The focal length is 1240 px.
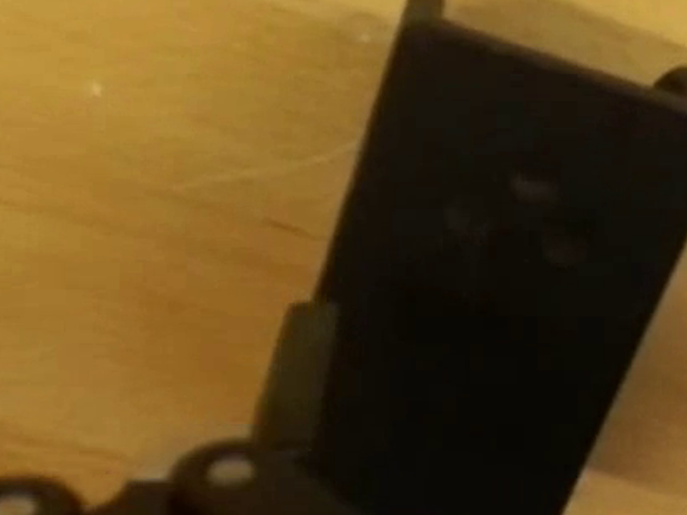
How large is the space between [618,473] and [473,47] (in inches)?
4.42

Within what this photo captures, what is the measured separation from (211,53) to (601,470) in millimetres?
109

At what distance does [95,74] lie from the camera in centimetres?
20.8

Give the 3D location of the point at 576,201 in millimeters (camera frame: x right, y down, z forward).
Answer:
(32, -8, 166)

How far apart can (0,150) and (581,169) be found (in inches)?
4.17

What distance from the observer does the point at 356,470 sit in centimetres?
19.2

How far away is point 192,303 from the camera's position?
0.23m

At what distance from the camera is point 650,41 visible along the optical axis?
193 mm

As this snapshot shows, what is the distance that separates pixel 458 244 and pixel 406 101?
0.02 meters

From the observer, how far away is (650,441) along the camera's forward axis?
23.3 cm

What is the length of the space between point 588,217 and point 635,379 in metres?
0.07

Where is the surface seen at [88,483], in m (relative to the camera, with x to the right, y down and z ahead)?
(-0.050, 0.045, 0.255)

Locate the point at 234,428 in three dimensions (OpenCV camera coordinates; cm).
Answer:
(-2.0, 3.3, 24.3)

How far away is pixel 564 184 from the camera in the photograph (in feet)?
0.54

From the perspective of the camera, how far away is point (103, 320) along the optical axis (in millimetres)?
234

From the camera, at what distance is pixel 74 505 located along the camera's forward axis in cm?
11.3

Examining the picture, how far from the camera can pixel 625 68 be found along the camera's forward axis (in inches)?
7.70

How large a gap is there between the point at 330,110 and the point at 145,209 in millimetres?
39
